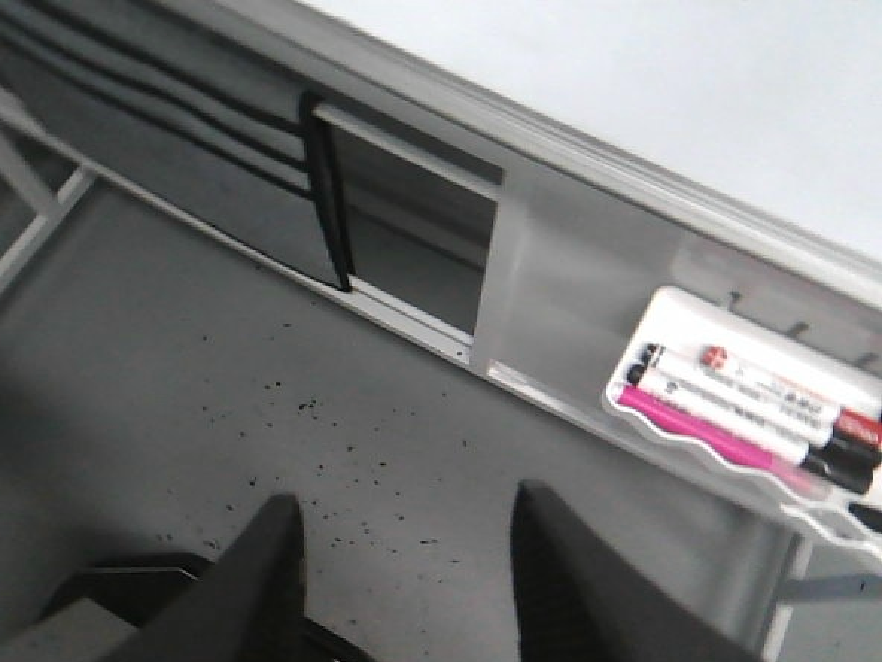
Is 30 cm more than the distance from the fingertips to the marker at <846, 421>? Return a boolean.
False
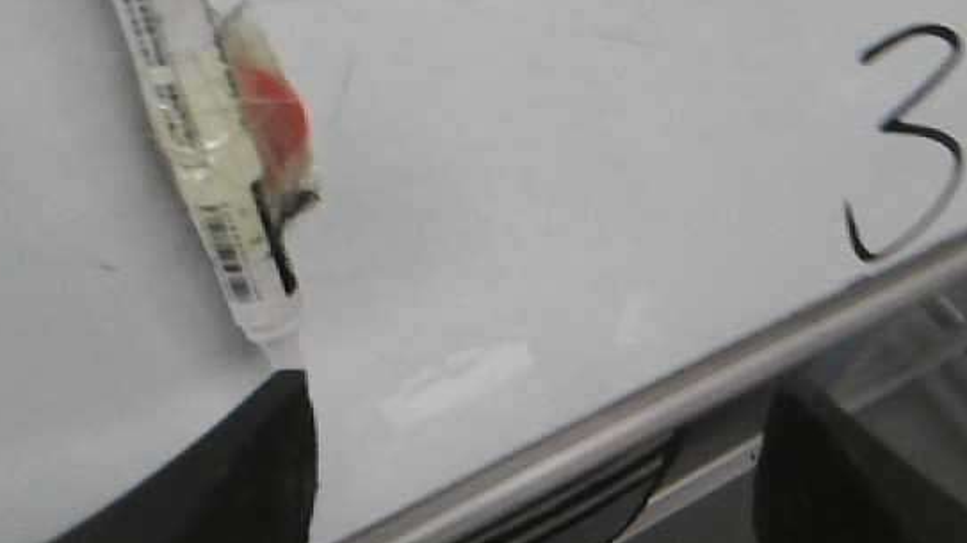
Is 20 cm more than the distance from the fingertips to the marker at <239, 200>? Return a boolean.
True
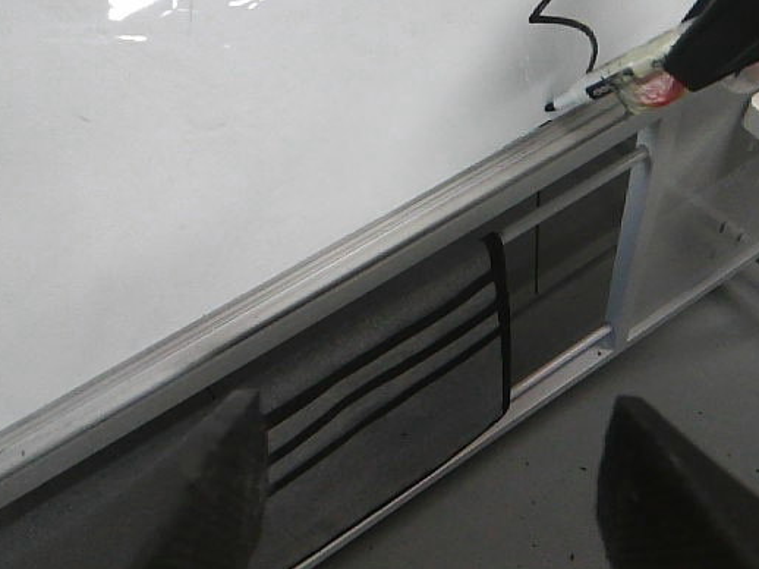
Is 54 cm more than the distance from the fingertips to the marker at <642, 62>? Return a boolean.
True
